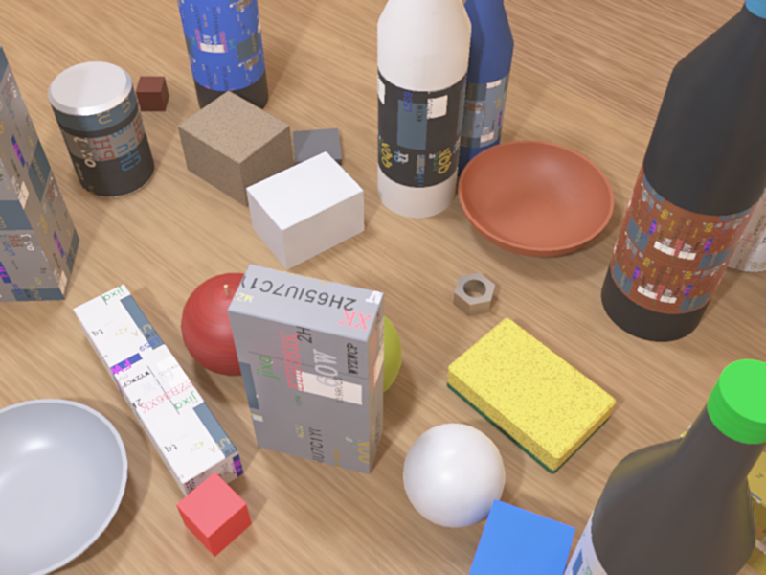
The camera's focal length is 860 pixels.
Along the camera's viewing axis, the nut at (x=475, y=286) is 29.8 inches out.
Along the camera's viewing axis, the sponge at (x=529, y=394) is 26.2 inches out.
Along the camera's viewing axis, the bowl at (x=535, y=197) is 32.7 inches out.
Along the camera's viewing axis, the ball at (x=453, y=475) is 22.7 inches out.
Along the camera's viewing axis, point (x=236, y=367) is 26.3 inches out.
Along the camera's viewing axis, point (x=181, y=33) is 39.5 inches out.
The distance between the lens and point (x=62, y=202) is 29.8 inches.
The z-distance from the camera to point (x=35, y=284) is 29.0 inches.
